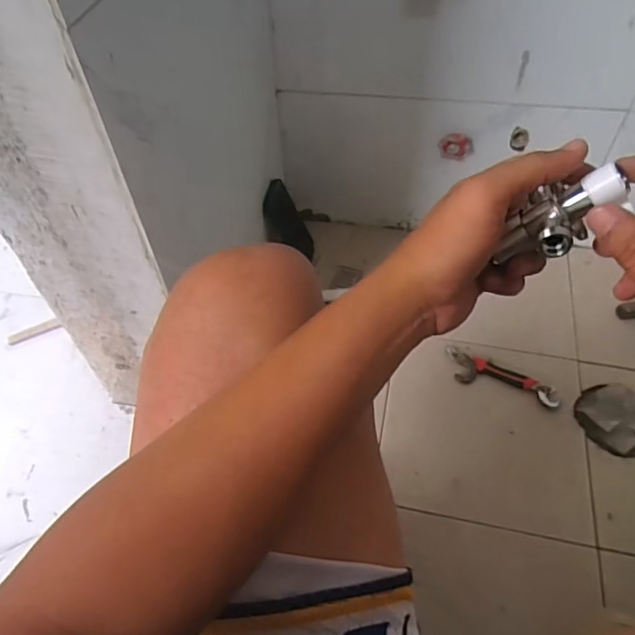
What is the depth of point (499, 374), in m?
0.824
